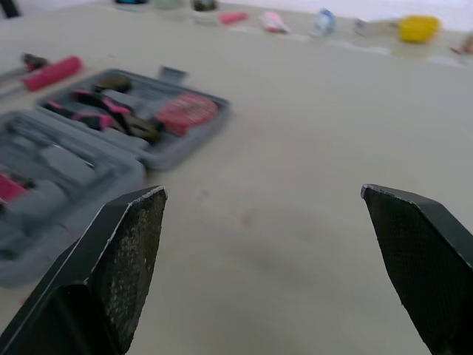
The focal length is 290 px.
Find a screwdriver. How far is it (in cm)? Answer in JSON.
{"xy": [53, 73], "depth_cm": 39.6}
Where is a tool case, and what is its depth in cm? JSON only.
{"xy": [81, 166], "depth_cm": 24.2}
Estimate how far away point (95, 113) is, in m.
0.30
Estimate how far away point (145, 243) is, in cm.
8.0
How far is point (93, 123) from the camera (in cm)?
28.7
